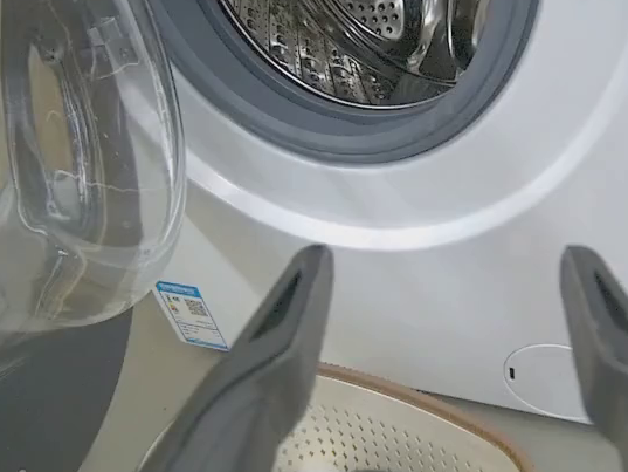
The distance between the lens and the spot at pixel column 187, row 72 is 0.53 m.
The spot at pixel column 509, row 125 is at a depth of 0.41 m.
Of the spot at pixel column 157, row 392 and the spot at pixel column 364, row 426, nearest the camera position is the spot at pixel column 364, row 426.
From the lens, the spot at pixel column 391, row 16 is about 0.80 m away.
Between the spot at pixel column 323, row 34 and the spot at pixel column 287, row 364, the one that lies farther from the camera is the spot at pixel column 323, row 34.
